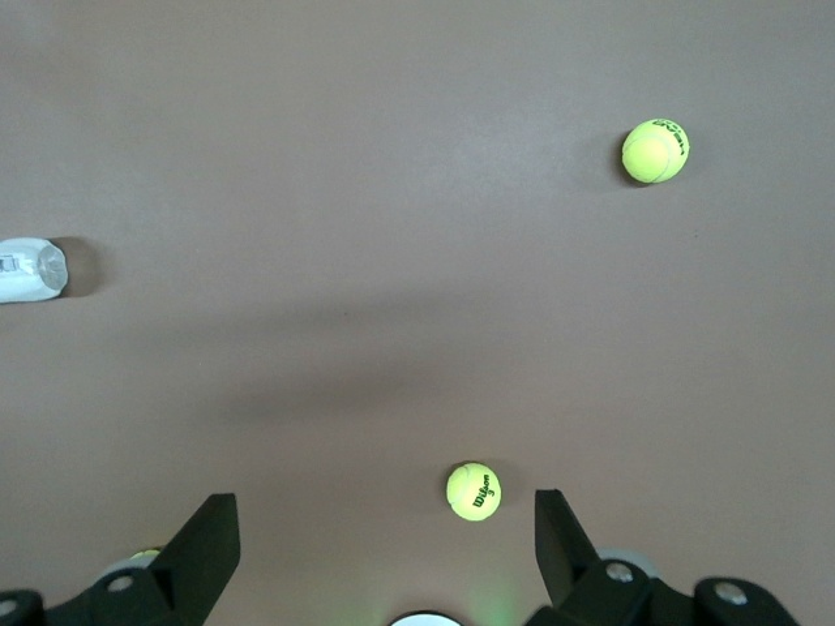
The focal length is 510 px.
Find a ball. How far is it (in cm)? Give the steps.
Position in the image: (656, 146)
Edges: (656, 119), (656, 181)
Size in the image = 181 - 119 = 62 px
True size ≈ 6.5 cm
Distance from the camera = focal length * true size / size in the image = 510 * 6.5 / 62 = 53.5 cm
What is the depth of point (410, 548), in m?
0.692
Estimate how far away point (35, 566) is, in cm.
72.3
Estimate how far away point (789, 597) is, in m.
0.682
